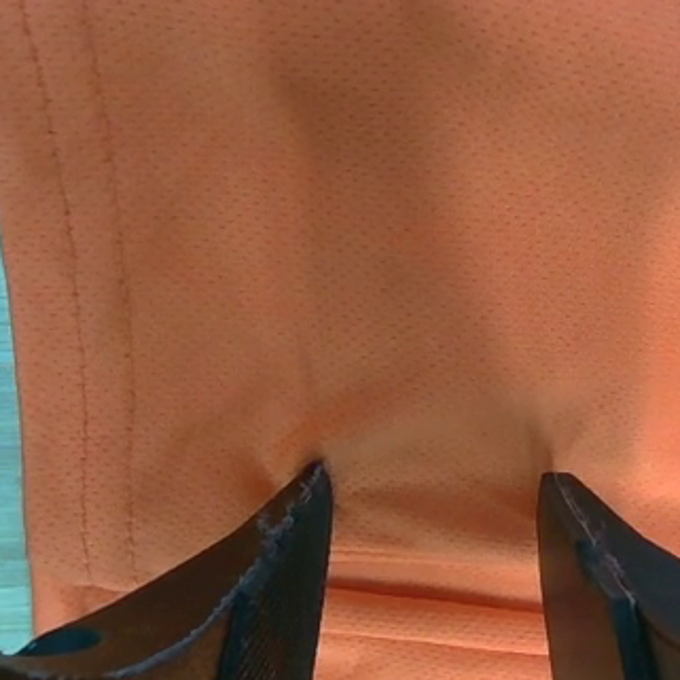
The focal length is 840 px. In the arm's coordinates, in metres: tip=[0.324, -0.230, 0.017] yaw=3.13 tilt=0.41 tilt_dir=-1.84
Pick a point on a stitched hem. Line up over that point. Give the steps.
Stitched hem: pixel (75, 195)
Spot straight below the gripper: (438, 492)
Gap right in the picture ≈ -0.054 m
Gap up in the picture ≈ 0.053 m
Picture right, in the arm's axes = (cos(yaw), sin(yaw)) = (cos(3.13), sin(3.13)) = (-1.000, 0.012)
Picture up, in the arm's axes = (-sin(yaw), cos(yaw)) = (-0.012, -1.000)
Move = gap right * picture right + gap up * picture up = -0.054 * (-1.000, 0.012) + 0.053 * (-0.012, -1.000) = (0.053, -0.054) m
New position = tip + move = (0.324, -0.230) + (0.053, -0.054) = (0.377, -0.284) m
Length of the move = sqrt(0.053^2 + (-0.054)^2) = 0.076 m
Already lined up (within 0.02 m)? 0.076 >= 0.02, so no
